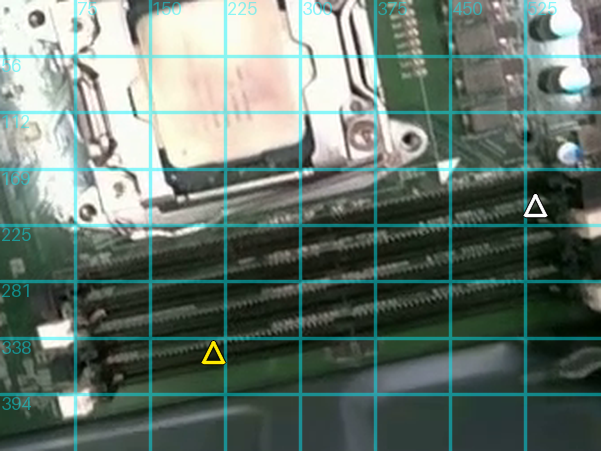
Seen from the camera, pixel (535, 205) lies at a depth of 200 millimeters.
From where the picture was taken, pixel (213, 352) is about 207 millimeters away.
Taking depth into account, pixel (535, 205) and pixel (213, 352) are 101 millimeters apart.
